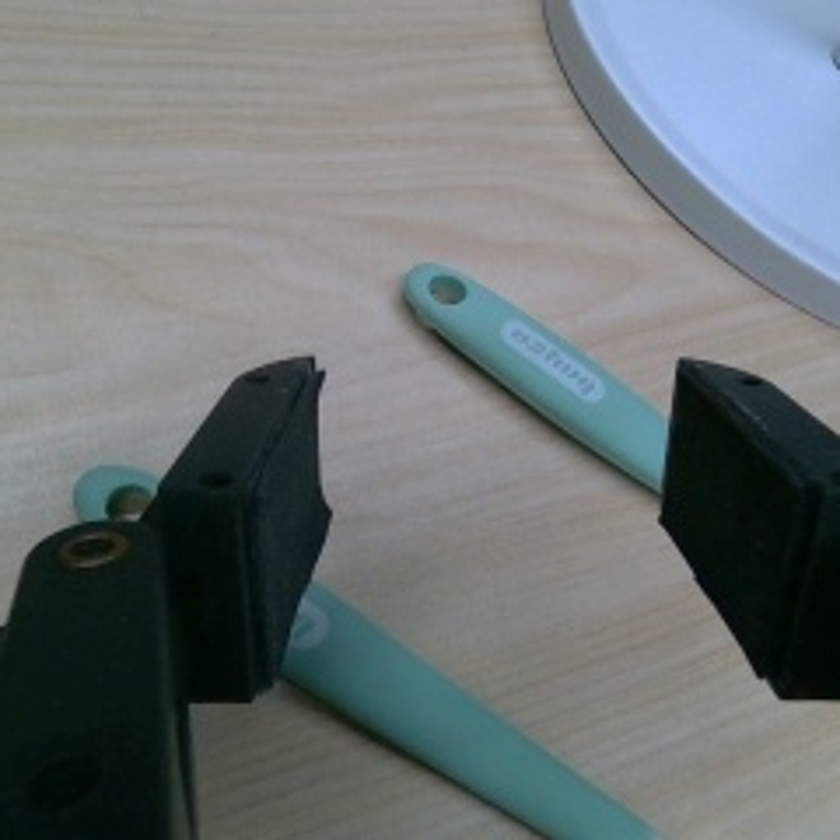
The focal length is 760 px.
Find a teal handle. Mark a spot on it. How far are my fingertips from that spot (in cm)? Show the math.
Where the fingertips would meet: at (515, 433), depth ≈ 11.2 cm
Teal handle: at (523, 355), depth ≈ 15.4 cm
Forward = object depth - fingertip depth = 15.4 - 11.2 = 4.2 cm
Right of the fingertips ≈ 0.5 cm
Down from the fingertips ≈ -1.5 cm
Distance = sqrt(forward^2 + right^2 + down^2) = sqrt(4.2^2 + 0.5^2 + (-1.5)^2) = 4.5 cm
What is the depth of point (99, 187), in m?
0.152
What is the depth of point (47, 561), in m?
0.069
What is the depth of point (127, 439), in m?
0.130
